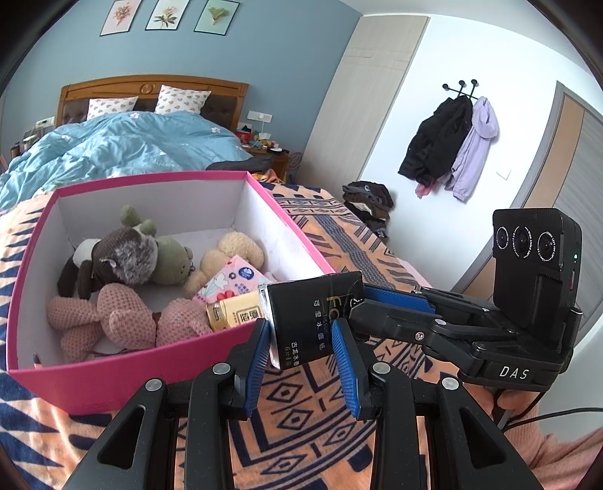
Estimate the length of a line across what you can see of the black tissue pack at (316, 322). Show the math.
Actual span ≈ 4.3 cm
Endpoints: (309, 278), (323, 357)
Span in the image = sqrt((323 - 309)^2 + (357 - 278)^2) = 80 px
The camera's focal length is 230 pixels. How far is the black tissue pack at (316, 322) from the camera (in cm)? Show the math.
Distance from the camera = focal length * actual span / span in the image = 230 * 4.3 / 80 = 12.4 cm
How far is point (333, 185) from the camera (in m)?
2.013
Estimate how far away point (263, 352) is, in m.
0.095
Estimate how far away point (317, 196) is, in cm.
61.8
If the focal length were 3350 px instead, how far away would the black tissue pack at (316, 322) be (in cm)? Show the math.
Distance from the camera = focal length * actual span / span in the image = 3350 * 4.3 / 80 = 180.1 cm
